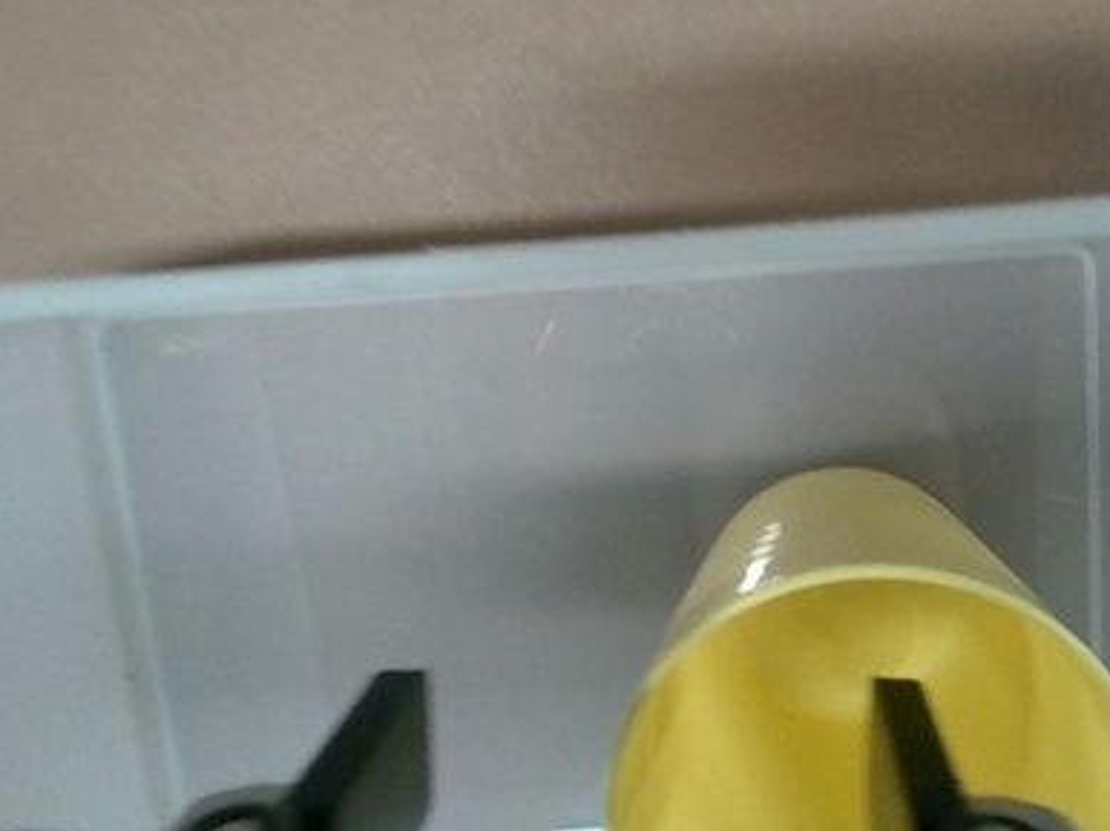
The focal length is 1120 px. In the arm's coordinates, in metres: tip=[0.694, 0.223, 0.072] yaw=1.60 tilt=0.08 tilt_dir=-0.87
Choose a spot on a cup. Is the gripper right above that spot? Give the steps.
Cup: pixel (726, 823)
Going straight down, the gripper lands at: (649, 767)
Offset right in the picture: about 0.009 m
Offset up in the picture: about -0.024 m
Picture right, in the arm's axes = (cos(yaw), sin(yaw)) = (cos(1.60), sin(1.60)) = (-0.029, 1.000)
Picture up, in the arm's axes = (-sin(yaw), cos(yaw)) = (-1.000, -0.029)
Move = offset right * picture right + offset up * picture up = 0.009 * (-0.029, 1.000) + (-0.024) * (-1.000, -0.029) = (0.024, 0.010) m
New position = tip + move = (0.694, 0.223) + (0.024, 0.010) = (0.718, 0.233) m
Distance to move = sqrt(0.024^2 + 0.010^2) = 0.026 m
Lined up (within 0.02 m)? 0.026 >= 0.02, so no
